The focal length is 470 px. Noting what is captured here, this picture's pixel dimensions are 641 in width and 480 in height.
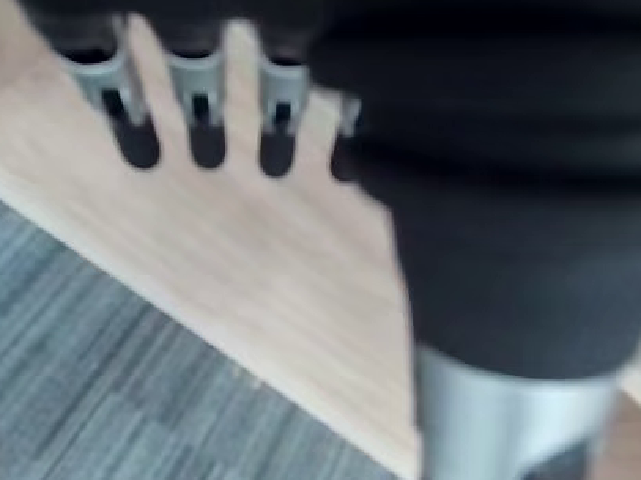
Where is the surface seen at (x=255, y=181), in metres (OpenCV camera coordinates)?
(-0.088, -0.079, 0.634)

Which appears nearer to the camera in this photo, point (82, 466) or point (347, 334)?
point (82, 466)

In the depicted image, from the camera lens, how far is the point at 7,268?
525 millimetres

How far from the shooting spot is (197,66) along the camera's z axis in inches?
4.60

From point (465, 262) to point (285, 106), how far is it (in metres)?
0.09

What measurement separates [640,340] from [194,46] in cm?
9.9

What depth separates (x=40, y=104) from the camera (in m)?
0.53

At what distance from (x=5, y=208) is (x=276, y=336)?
1.193 ft

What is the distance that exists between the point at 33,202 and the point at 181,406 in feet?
0.99

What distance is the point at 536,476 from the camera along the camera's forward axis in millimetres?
46

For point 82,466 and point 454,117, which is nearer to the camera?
point 454,117

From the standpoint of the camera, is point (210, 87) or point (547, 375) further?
point (210, 87)

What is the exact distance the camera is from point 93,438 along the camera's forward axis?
20.46 inches

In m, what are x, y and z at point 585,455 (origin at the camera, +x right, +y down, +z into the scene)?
(0.025, 0.021, 0.047)

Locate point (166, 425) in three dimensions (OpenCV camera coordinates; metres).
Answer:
(-0.192, 0.229, 0.563)

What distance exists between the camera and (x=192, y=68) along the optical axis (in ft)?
0.39

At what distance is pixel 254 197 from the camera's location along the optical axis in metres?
0.62

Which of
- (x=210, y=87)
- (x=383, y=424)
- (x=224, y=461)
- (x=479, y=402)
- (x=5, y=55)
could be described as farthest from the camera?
(x=383, y=424)

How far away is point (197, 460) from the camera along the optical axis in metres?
0.57

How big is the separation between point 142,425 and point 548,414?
59.6cm

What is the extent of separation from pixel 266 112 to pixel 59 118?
1.671ft

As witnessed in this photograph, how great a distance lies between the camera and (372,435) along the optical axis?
0.64m

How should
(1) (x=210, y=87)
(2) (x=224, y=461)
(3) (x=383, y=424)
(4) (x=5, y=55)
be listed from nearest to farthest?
(1) (x=210, y=87) → (4) (x=5, y=55) → (2) (x=224, y=461) → (3) (x=383, y=424)
